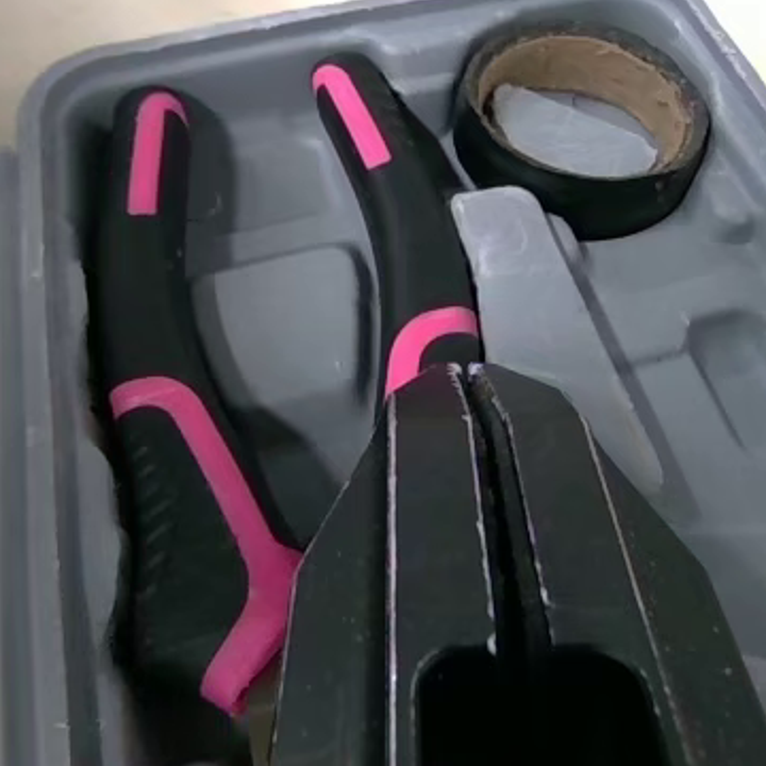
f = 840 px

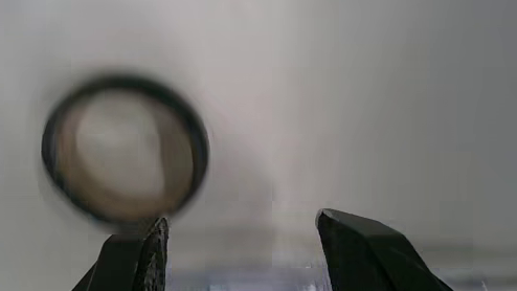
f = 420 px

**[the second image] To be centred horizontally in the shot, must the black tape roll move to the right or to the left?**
right

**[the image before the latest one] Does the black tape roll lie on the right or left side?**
right

